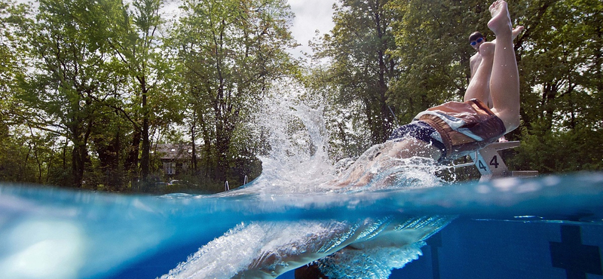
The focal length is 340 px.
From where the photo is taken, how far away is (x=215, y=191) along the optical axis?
16.5 m

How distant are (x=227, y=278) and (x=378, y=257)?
1.14 metres

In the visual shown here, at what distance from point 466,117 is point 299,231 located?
1542 millimetres

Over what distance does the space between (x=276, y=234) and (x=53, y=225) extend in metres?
1.38

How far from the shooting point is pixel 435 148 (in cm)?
269

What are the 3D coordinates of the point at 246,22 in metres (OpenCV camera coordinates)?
(-3.40, -7.20, 20.72)

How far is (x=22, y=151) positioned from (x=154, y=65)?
30.2 ft

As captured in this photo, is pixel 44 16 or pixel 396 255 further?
pixel 44 16

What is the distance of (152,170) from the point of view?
2402 cm

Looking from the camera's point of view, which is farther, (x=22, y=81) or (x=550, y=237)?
(x=22, y=81)

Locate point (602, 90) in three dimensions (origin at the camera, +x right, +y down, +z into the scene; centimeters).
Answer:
(1018, -167, 1140)

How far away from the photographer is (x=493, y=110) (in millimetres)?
2666

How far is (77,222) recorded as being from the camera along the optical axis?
1.95 meters

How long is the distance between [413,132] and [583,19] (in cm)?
1339

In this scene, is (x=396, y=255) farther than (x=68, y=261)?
Yes

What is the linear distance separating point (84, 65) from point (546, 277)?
21834 mm

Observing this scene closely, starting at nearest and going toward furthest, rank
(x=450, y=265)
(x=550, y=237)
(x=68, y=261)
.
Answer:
(x=68, y=261)
(x=550, y=237)
(x=450, y=265)

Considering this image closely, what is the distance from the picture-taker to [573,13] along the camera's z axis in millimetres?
11547

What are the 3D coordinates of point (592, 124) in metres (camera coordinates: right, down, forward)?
(9.88, -0.52, 11.44)

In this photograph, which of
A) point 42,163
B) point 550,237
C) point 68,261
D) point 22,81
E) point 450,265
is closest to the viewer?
point 68,261

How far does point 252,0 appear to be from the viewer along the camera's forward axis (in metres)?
21.2

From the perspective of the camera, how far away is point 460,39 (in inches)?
485

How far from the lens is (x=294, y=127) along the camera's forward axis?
265 inches
